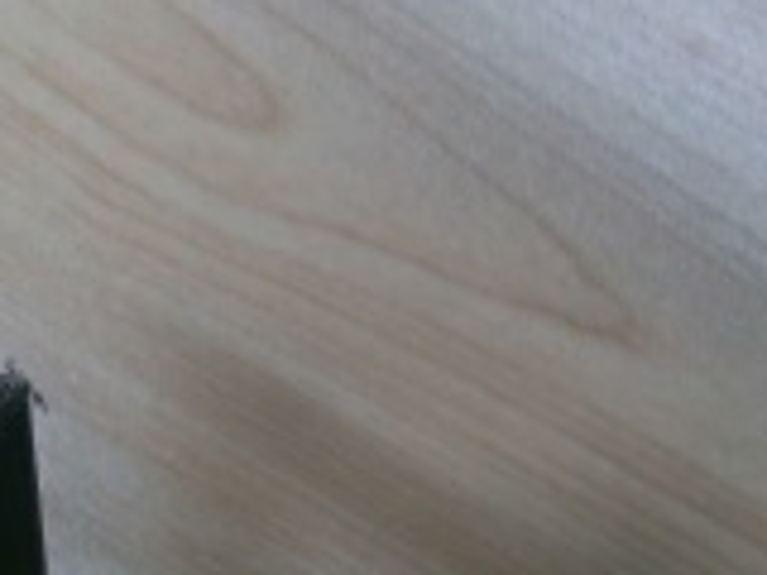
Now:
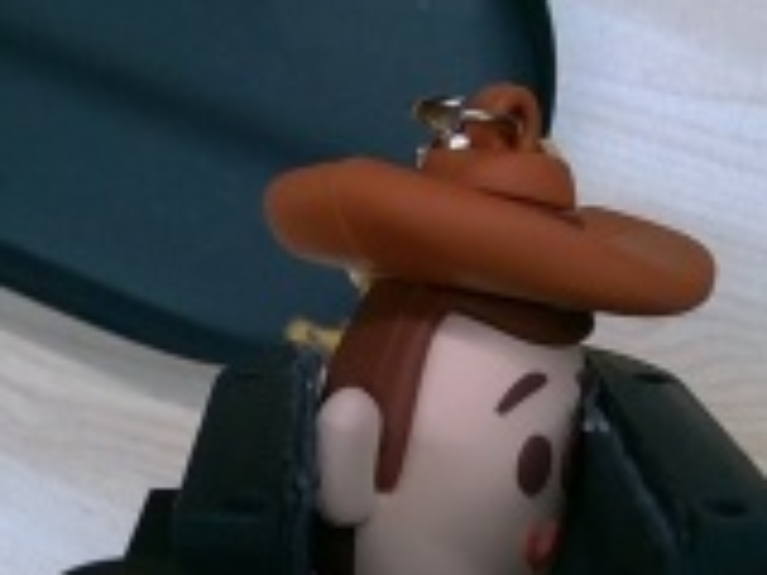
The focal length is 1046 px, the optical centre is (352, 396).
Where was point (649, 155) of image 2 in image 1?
out of view
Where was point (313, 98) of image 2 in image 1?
out of view
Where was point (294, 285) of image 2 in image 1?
out of view
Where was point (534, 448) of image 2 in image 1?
moved
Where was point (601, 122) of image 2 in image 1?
out of view
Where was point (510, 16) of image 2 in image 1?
out of view
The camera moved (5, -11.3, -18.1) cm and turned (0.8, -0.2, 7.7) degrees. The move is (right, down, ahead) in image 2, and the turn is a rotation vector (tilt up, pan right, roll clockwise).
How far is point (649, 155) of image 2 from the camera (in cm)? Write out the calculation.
Same point in image 1: out of view, so can't triangulate
Depth ≈ 29.6 cm
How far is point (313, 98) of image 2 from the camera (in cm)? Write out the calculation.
Same point in image 1: out of view, so can't triangulate
Depth ≈ 29.7 cm
